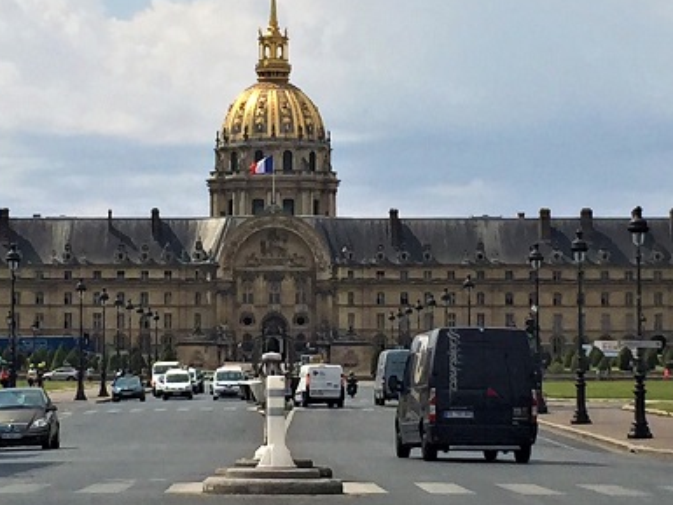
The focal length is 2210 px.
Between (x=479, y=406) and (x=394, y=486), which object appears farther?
(x=479, y=406)

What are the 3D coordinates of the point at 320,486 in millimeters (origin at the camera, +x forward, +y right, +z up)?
(24504, -175, -2598)

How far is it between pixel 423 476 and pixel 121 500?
7656 millimetres

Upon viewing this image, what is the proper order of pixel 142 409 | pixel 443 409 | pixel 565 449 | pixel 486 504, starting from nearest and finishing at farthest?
1. pixel 486 504
2. pixel 443 409
3. pixel 565 449
4. pixel 142 409

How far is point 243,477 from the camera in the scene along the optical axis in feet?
80.9

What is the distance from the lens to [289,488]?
24400 millimetres

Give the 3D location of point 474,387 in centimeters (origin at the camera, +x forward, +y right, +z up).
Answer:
(3551, 221, -216)

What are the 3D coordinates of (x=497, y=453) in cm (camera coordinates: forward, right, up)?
(3917, 284, -356)

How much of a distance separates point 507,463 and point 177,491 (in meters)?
11.6

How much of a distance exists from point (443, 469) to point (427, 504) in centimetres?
982

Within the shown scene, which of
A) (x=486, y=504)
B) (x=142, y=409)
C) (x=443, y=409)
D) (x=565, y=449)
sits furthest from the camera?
(x=142, y=409)

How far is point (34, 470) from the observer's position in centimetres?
3280

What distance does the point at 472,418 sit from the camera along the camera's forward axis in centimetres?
3539

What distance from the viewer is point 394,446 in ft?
146

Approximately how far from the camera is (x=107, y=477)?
30.1 m

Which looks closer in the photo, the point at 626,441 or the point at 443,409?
the point at 443,409

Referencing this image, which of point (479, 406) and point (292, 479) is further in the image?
point (479, 406)

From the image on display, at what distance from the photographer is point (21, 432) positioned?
44224 millimetres

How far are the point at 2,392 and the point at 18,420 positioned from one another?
125 cm

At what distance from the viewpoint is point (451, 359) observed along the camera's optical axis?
35.7 m

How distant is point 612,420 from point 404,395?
24.2 m

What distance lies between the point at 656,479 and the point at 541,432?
25.7 metres

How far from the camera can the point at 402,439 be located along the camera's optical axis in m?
37.5
